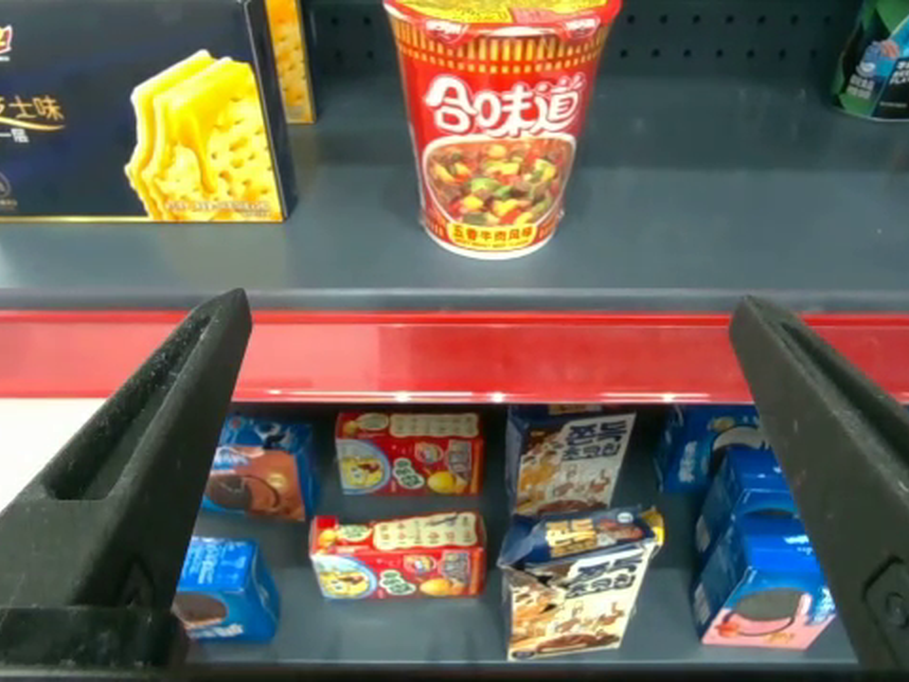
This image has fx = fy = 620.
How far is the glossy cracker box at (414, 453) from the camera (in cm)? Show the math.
True size ~ 14.7 cm
Edge pixels: (337, 452), (481, 455)
Apparent size = sqrt((481 - 337)**2 + (455 - 452)**2) = 144 px
Depth = focal length * true size / apparent size = 620 * 14.7 / 144 = 63.3 cm
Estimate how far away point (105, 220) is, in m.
0.310
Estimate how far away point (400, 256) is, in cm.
28.9
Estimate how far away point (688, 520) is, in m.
0.646
